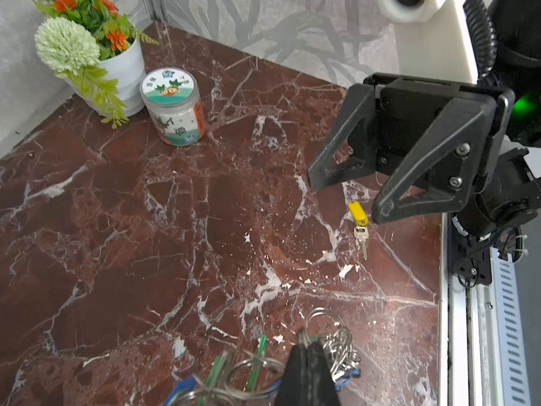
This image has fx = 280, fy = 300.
> If a robot that mixes up left and right were told to grab the one on the left in this view, which of the small jar at pixel 168,89 or the yellow tag at pixel 354,205 would it grab?
A. the small jar B. the yellow tag
B.
> Is the yellow tag at pixel 354,205's center x pixel coordinate greater than the small jar at pixel 168,89's?
A. no B. yes
B.
